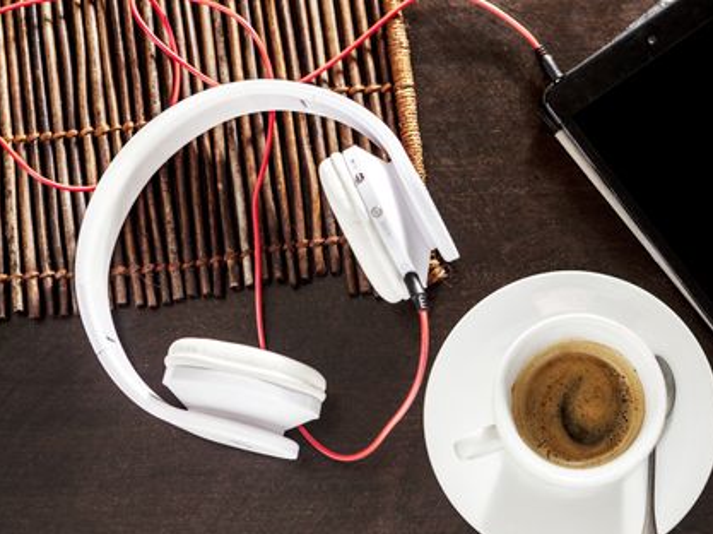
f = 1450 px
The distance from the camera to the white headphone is 74.8 cm.
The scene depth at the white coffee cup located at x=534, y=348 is 76.6 cm.
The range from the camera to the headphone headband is 77.0 cm.
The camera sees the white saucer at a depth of 78.5 cm.
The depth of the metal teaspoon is 77.5 cm.
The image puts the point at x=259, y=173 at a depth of 81.6 cm.
